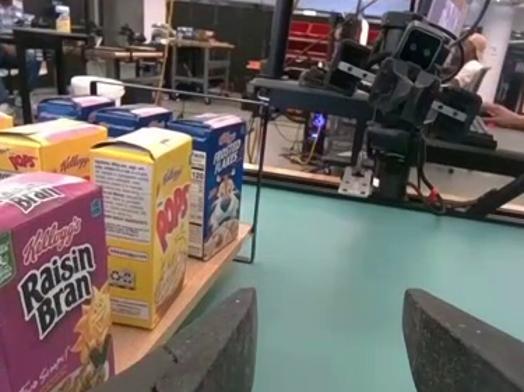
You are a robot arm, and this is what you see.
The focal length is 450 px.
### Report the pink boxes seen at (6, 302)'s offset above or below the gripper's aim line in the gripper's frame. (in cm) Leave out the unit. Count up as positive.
-2.4

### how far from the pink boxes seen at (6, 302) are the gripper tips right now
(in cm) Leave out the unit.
12.2

